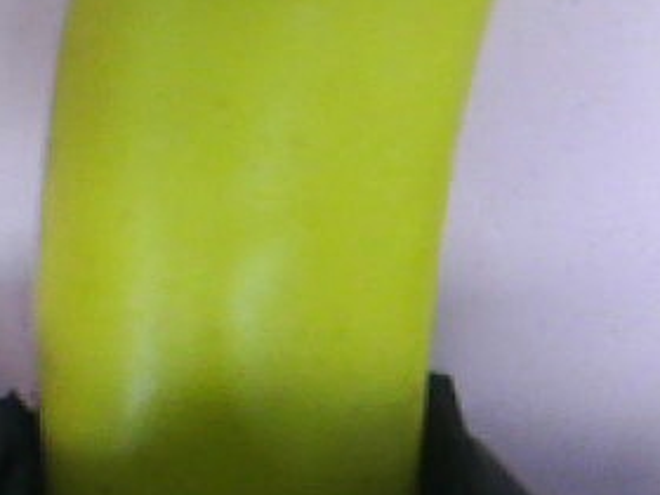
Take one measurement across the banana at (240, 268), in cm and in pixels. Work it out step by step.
Actual span ≈ 3.7 cm
Opposite edges: (46, 226), (433, 311)
Apparent span = sqrt((433 - 46)^2 + (311 - 226)^2) = 396 px
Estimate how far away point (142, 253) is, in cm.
10.1
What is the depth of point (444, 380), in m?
0.126
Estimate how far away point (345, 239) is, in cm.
10.1
